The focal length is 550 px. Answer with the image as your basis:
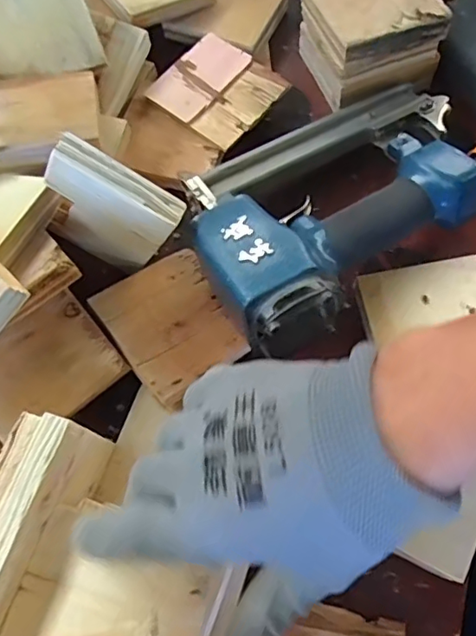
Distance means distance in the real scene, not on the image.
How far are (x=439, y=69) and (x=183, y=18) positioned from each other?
0.758 ft

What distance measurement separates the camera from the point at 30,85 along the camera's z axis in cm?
40.5

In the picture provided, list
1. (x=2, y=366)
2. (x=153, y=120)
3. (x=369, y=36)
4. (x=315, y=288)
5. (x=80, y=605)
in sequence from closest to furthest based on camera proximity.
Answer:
(x=80, y=605) → (x=315, y=288) → (x=2, y=366) → (x=369, y=36) → (x=153, y=120)

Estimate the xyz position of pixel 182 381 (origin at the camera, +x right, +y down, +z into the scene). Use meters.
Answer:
(-0.035, 0.040, 0.354)

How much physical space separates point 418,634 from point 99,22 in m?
0.489

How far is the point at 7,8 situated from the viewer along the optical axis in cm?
41.2

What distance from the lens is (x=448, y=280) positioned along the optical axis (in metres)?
0.374

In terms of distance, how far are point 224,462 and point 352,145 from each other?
0.292m

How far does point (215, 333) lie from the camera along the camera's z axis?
14.75 inches

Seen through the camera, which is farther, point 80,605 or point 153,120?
point 153,120

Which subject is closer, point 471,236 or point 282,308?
point 282,308

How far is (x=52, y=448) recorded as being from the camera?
0.933 ft

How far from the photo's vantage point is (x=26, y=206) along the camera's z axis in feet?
1.130

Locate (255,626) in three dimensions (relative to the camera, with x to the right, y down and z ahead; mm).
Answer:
(8, 133, 241)

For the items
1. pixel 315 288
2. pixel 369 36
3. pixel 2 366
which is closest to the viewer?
pixel 315 288

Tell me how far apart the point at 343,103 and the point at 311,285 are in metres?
0.207

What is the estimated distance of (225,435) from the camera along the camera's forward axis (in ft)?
0.736

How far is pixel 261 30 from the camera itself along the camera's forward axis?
480 mm

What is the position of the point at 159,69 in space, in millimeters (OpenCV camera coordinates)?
(-69, -219, 481)

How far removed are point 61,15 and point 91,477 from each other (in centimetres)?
33.3

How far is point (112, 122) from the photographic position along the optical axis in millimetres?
426

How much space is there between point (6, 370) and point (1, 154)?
5.47 inches

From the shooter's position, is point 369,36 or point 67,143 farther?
point 369,36
